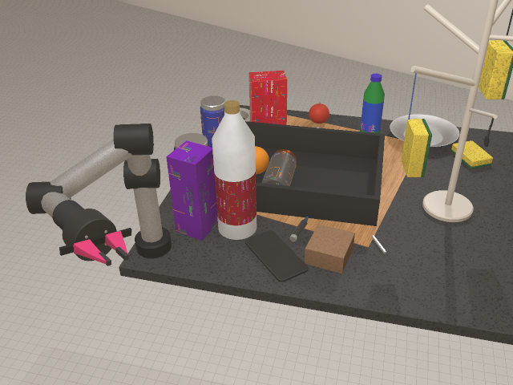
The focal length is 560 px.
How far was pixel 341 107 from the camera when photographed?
3464 millimetres

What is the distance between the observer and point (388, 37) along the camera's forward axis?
12.575 ft

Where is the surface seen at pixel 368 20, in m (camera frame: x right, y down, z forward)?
(0.776, -1.193, 3.867)

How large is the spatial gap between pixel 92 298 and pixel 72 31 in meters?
3.228

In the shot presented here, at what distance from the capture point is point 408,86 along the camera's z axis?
3708 mm

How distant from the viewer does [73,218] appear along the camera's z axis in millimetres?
902

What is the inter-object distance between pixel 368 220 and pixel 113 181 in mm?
1853

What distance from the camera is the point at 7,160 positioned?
3.015 m

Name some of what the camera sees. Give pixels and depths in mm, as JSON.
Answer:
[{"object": "jar", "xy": [212, 115], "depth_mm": 1507}, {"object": "sponge", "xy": [416, 147], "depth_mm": 1108}]

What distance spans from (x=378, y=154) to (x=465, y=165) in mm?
266

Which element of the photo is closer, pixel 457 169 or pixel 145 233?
pixel 145 233

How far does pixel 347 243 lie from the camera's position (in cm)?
115.7

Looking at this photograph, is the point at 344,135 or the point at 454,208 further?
the point at 344,135

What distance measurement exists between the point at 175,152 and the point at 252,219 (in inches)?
8.80

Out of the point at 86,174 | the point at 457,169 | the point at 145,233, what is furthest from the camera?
the point at 457,169

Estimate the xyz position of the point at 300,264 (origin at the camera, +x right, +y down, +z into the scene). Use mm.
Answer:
(91, 149, 1159)

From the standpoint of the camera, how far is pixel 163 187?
9.130ft

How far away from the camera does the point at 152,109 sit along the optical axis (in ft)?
11.448
